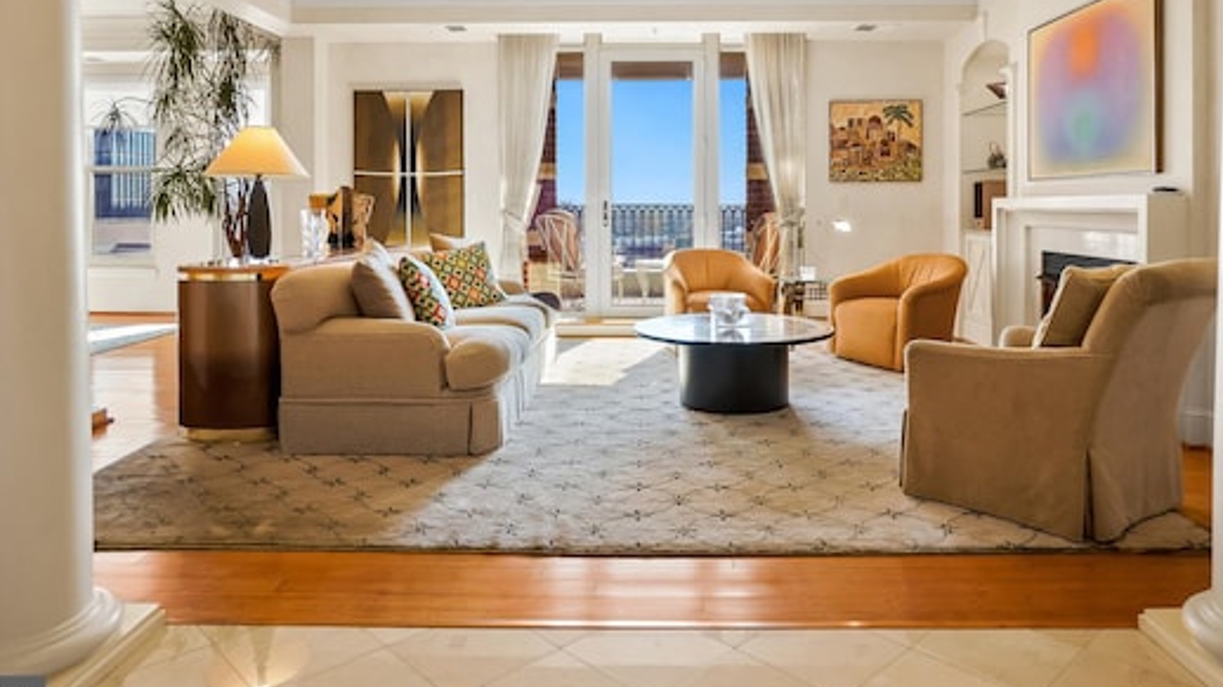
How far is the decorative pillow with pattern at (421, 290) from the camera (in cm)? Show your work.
Opposite edges: (410, 254), (440, 328)
Actual size ≈ 38.9 cm
Apparent size = √((440 - 410)² + (328 - 254)²) = 80 px
Focal length ≈ 840 px
Distance from the camera = focal length × actual size / apparent size = 840 × 38.9 / 80 = 408.4 cm
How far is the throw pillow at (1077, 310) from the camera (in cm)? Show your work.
Opposite edges: (1033, 345), (1133, 267)
Actual size ≈ 43.9 cm
Apparent size = √((1133 - 1033)² + (345 - 267)²) = 127 px
Distance from the camera = focal length × actual size / apparent size = 840 × 43.9 / 127 = 290.4 cm
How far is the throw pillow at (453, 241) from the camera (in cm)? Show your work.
Opposite edges: (429, 243), (477, 243)
Actual size ≈ 32.6 cm
Apparent size = 477 - 429 = 48 px
Distance from the camera = focal length × actual size / apparent size = 840 × 32.6 / 48 = 570.5 cm
